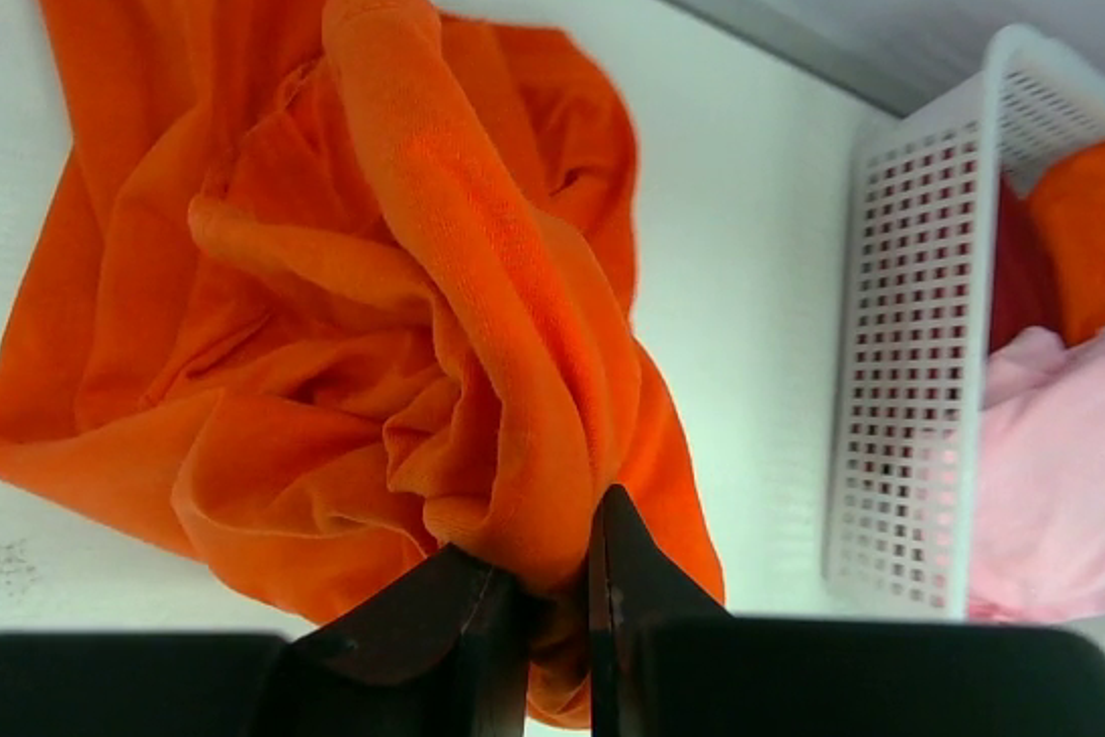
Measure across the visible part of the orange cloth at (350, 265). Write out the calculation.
Physical size ≈ 22.5 cm
Endpoints: (31, 265), (634, 265)
Apparent size = 634 - 31 = 603 px
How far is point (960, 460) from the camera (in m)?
0.379
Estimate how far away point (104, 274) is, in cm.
23.1
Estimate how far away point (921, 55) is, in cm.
49.5
